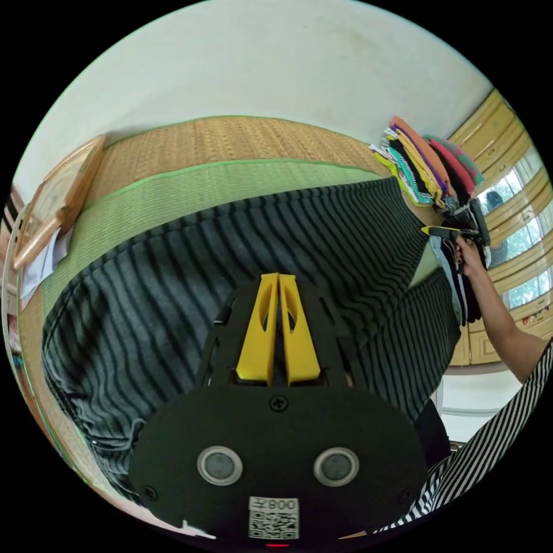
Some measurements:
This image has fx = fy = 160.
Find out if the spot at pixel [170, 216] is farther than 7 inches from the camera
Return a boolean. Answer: true
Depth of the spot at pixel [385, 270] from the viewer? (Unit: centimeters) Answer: 30.2 centimeters
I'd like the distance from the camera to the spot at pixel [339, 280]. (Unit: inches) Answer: 10.1 inches
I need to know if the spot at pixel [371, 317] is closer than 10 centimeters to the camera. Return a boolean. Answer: false
